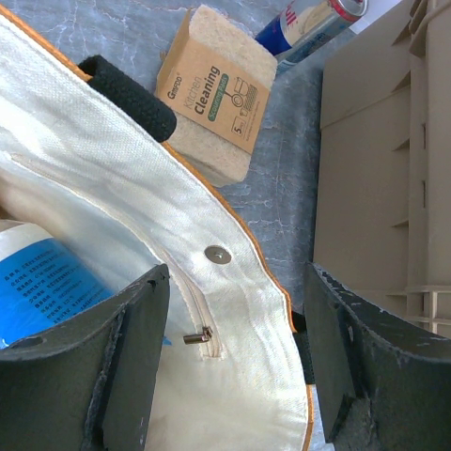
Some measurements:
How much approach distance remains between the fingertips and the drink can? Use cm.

About 30.1 cm

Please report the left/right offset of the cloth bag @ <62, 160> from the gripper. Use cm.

6.8 cm to the left

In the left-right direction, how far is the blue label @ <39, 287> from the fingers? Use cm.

9.8 cm to the left

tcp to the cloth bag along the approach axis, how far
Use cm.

About 3.1 cm

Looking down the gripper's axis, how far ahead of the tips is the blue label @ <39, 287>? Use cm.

About 1.4 cm

